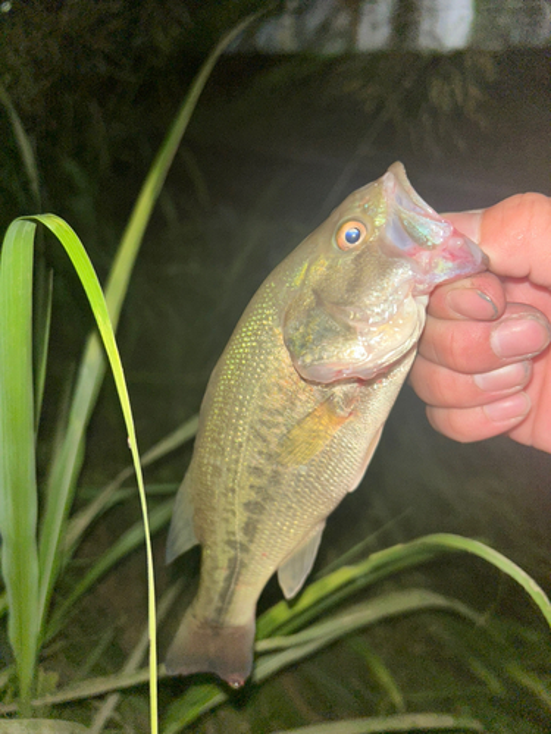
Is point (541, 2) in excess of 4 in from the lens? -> yes
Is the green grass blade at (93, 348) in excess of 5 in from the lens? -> yes
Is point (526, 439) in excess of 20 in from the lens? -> no
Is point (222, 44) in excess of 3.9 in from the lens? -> yes
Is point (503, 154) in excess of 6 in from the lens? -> yes
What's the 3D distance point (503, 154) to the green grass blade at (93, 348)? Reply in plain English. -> The Euclidean distance from point (503, 154) to the green grass blade at (93, 348) measures 196 mm.
